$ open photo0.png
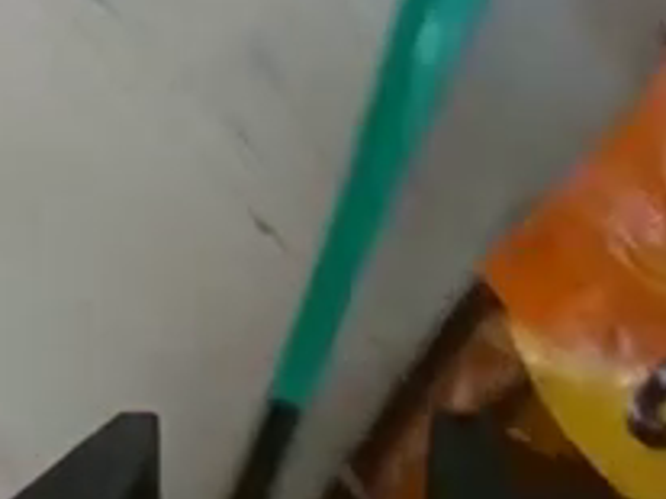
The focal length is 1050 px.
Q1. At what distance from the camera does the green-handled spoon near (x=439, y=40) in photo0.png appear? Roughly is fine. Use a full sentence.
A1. Judging by eye, the green-handled spoon near (x=439, y=40) in photo0.png is 122 millimetres from the camera.

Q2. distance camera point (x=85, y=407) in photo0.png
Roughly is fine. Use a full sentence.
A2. From where the picture was taken, point (x=85, y=407) in photo0.png is about 135 millimetres away.

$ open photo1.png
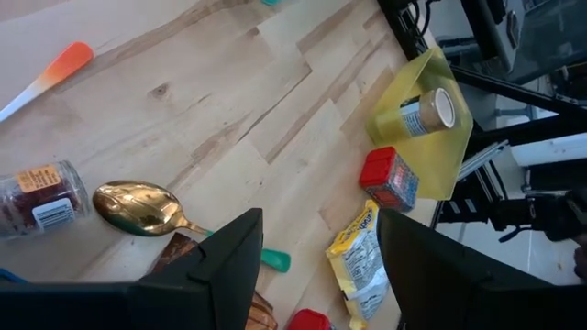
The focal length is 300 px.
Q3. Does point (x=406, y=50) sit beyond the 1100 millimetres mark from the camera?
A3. nope

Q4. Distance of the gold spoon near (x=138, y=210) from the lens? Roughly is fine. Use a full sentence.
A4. The estimated depth of the gold spoon near (x=138, y=210) from the camera is 229 millimetres.

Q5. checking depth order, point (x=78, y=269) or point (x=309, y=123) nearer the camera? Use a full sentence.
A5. For point (x=78, y=269) versus point (x=309, y=123), closer to the camera is point (x=78, y=269).

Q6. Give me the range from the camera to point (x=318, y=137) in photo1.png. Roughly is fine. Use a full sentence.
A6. The depth of point (x=318, y=137) in photo1.png is 399 millimetres.

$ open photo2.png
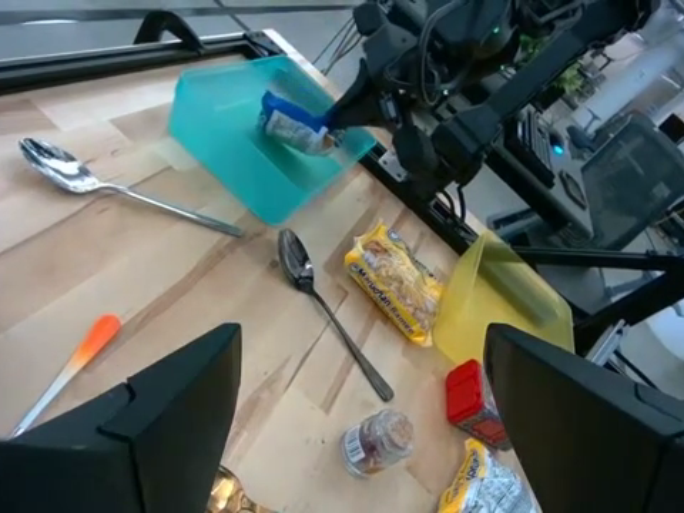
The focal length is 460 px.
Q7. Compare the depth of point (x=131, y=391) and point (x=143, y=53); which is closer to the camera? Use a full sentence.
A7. For point (x=131, y=391) versus point (x=143, y=53), closer to the camera is point (x=131, y=391).

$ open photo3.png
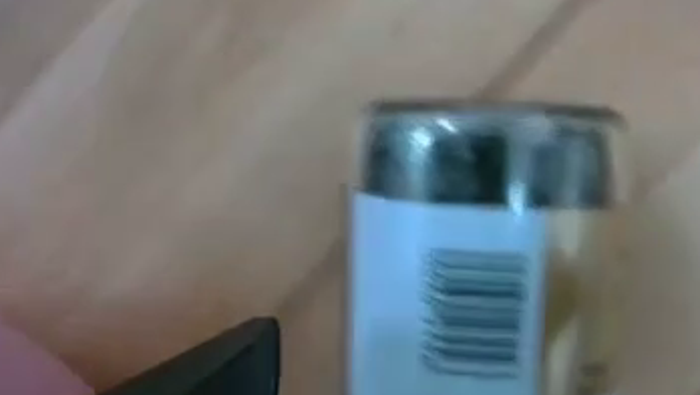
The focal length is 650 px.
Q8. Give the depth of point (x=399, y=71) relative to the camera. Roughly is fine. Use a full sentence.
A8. Looking through the camera, point (x=399, y=71) is about 162 millimetres away.

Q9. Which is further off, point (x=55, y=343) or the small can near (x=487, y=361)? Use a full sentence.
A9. Of point (x=55, y=343) and the small can near (x=487, y=361), the more distant from the viewpoint is point (x=55, y=343).

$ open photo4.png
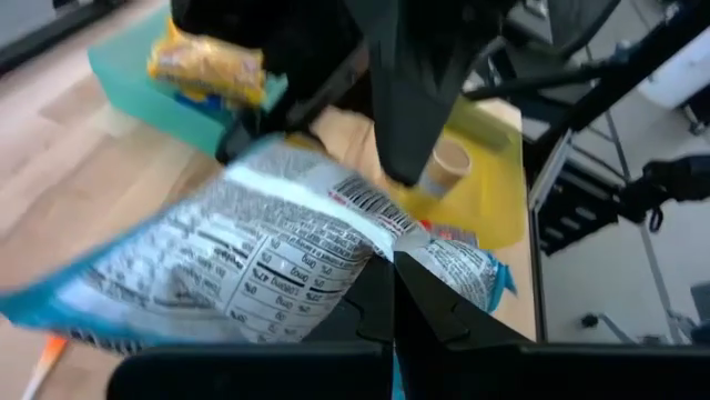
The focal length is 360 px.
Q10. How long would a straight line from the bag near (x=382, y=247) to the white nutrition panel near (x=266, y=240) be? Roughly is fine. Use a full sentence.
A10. The actual distance between the bag near (x=382, y=247) and the white nutrition panel near (x=266, y=240) is close to 30 millimetres.

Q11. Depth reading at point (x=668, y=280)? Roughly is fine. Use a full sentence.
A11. The distance from the camera to point (x=668, y=280) is 2169 millimetres.

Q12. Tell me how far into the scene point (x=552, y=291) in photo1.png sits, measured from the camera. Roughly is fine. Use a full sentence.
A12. The distance between the lens and point (x=552, y=291) in photo1.png is 43 millimetres.

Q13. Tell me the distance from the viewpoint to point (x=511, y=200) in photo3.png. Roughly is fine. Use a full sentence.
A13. Seen from the camera, point (x=511, y=200) in photo3.png lies at a depth of 105 millimetres.

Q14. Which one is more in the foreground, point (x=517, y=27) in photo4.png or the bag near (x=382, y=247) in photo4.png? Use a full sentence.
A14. For point (x=517, y=27) in photo4.png versus the bag near (x=382, y=247) in photo4.png, closer to the camera is the bag near (x=382, y=247) in photo4.png.

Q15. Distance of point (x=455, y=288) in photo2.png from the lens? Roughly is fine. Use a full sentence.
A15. Relative to the camera, point (x=455, y=288) in photo2.png sits at a depth of 635 millimetres.

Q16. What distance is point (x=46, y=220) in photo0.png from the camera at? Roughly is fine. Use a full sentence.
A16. The z-distance from the camera to point (x=46, y=220) in photo0.png is 133 millimetres.

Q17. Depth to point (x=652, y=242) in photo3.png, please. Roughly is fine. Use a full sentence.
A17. Point (x=652, y=242) in photo3.png has a depth from the camera of 157 millimetres.

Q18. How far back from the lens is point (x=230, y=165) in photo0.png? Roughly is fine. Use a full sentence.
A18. Along the camera's viewing axis, point (x=230, y=165) in photo0.png is 129 millimetres out.

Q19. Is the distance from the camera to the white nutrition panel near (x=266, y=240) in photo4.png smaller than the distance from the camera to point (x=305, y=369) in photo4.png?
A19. nope

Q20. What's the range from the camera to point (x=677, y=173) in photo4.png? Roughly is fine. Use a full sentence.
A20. From where the picture was taken, point (x=677, y=173) in photo4.png is about 629 millimetres away.

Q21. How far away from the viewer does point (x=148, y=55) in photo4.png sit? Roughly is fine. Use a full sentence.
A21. The picture puts point (x=148, y=55) in photo4.png at a depth of 473 millimetres.

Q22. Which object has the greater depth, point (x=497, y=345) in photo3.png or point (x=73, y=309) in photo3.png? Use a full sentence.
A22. For point (x=497, y=345) in photo3.png versus point (x=73, y=309) in photo3.png, the deeper object is point (x=73, y=309) in photo3.png.

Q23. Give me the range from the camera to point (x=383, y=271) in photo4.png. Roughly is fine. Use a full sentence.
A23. The depth at point (x=383, y=271) in photo4.png is 90 millimetres.

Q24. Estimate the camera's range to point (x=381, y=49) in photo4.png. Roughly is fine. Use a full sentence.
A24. Measured from the camera, point (x=381, y=49) in photo4.png is 120 millimetres away.

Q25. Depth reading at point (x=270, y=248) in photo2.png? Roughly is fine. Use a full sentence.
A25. The distance between the lens and point (x=270, y=248) in photo2.png is 491 millimetres.

